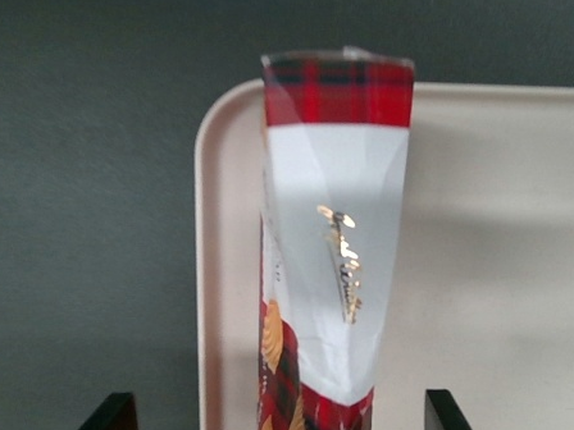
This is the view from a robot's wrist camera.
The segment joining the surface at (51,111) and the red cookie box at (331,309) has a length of 17.6 centimetres.
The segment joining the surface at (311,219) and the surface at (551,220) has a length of 16.9 centimetres.
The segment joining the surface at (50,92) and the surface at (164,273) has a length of 9.7 centimetres.
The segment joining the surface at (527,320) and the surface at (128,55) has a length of 23.0 centimetres.
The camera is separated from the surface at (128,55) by 23.3 centimetres.
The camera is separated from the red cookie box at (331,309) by 12.3 centimetres.
